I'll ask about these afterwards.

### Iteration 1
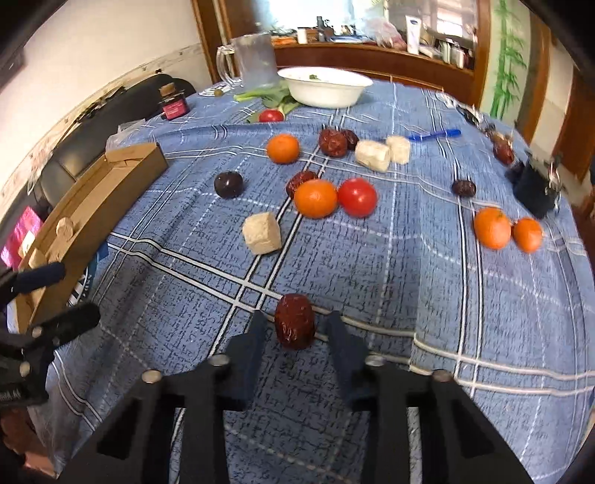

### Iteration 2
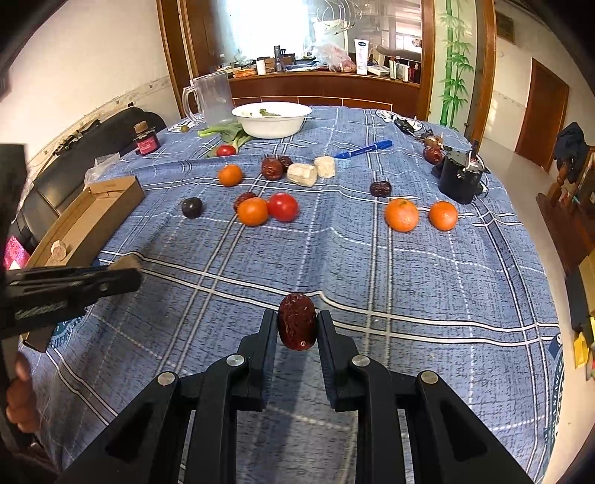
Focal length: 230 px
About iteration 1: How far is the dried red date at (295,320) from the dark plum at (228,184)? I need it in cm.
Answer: ~13.6cm
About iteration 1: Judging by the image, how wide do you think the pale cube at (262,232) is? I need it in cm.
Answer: ~2.6cm
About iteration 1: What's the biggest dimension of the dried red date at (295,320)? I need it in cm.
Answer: ~3.1cm
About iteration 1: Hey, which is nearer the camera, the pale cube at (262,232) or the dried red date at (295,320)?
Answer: The dried red date
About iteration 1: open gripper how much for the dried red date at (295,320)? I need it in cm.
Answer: ~2.1cm
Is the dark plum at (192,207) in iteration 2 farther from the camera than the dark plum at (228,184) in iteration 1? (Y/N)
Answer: Y
